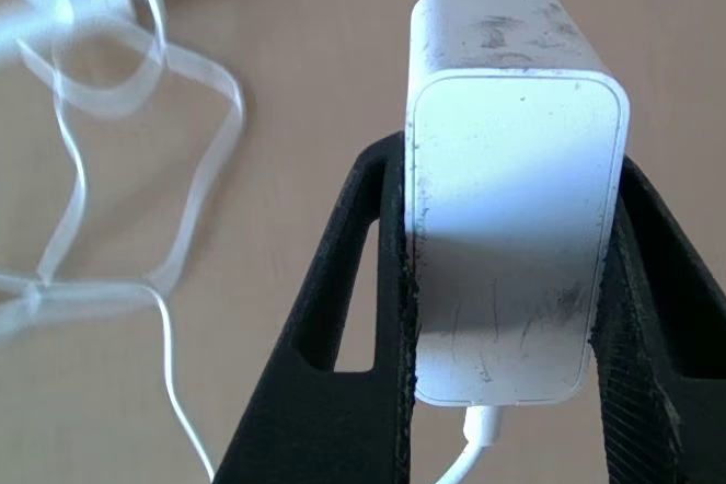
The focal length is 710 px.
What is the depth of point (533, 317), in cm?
10.8
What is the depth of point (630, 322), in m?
0.09
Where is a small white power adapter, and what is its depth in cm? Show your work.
Position in the image: (510, 225)
Opposite edges: (406, 200), (615, 205)
Apparent span = sqrt((615 - 406)^2 + (205 - 200)^2) = 209 px
Real span ≈ 2.9 cm
Depth = focal length * real span / apparent span = 710 * 2.9 / 209 = 9.9 cm
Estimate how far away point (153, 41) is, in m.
0.31
